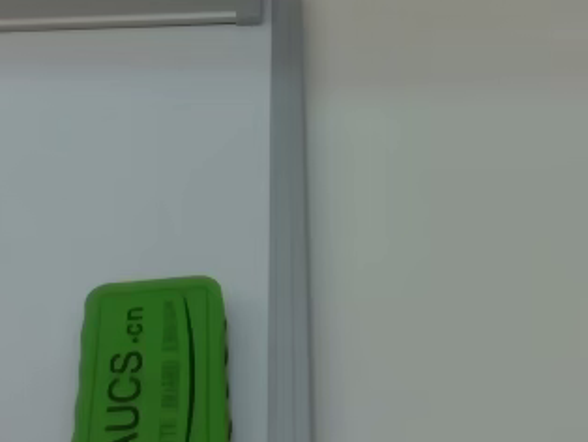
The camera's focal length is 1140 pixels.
Operator: Range to the surface at (14, 47)? I need it in cm. Just the number.
Robot: 63.0
Operator: Find the depth of the surface at (68, 334). I need it in cm. Just the number.
Robot: 49.1
Operator: What's the camera depth reading for the surface at (555, 180)? I need it in cm. Just the number.
Robot: 55.0
